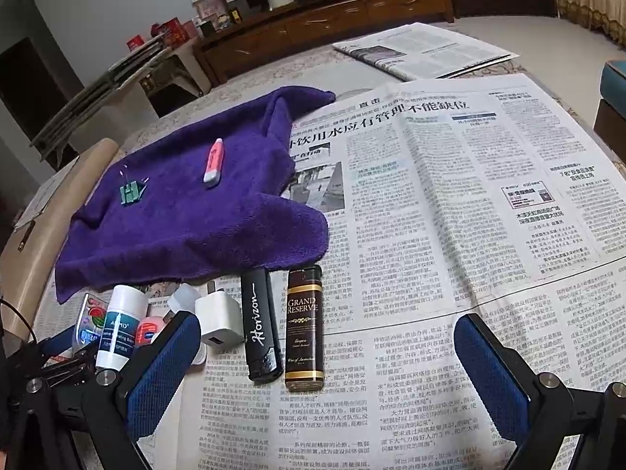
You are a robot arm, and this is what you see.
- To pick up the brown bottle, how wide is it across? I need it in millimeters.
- For the brown bottle, the width is 23 mm.
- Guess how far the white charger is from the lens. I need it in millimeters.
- In camera coordinates, the white charger has a depth of 169 mm.
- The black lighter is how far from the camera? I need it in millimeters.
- By my estimate, the black lighter is 174 mm from the camera.
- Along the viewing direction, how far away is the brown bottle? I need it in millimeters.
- In camera coordinates, the brown bottle has a depth of 167 mm.
